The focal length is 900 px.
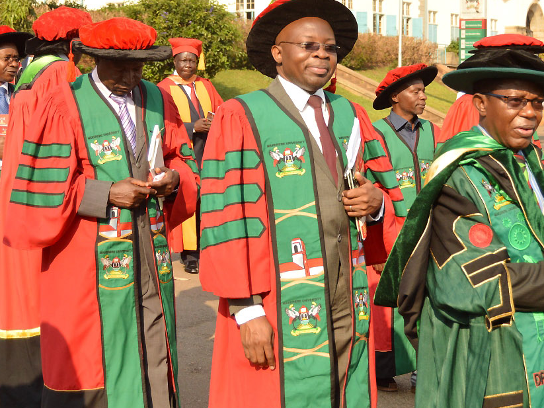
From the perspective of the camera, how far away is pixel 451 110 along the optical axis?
25.1 ft

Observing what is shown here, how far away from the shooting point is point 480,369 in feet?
10.3

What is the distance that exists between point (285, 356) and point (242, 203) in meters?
0.68

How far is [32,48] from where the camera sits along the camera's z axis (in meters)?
6.46

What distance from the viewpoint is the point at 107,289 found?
458 cm

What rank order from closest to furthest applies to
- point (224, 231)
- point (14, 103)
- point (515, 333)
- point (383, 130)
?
1. point (515, 333)
2. point (224, 231)
3. point (14, 103)
4. point (383, 130)

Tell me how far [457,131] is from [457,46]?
36874 mm

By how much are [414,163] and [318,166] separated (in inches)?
122

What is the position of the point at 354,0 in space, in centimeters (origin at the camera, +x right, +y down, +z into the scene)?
(363, -891, 3952)

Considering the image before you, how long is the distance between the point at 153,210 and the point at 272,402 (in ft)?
4.43

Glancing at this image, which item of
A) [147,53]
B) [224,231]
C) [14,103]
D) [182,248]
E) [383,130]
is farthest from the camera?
[182,248]

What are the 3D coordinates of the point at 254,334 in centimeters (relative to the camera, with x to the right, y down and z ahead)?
(-7, 55, 373)

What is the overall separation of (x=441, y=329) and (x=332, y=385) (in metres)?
0.67

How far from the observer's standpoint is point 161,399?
4.65 metres

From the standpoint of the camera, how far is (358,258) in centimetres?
398

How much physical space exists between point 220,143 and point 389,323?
3.23 m

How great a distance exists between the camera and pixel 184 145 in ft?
16.4

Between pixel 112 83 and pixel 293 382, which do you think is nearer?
pixel 293 382

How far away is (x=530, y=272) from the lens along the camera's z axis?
3.14 meters

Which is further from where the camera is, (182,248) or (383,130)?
(182,248)

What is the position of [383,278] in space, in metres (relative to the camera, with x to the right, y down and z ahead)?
(0.43, 0.29, 3.44)

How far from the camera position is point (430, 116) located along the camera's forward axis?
32.9 metres

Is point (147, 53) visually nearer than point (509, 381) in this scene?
No
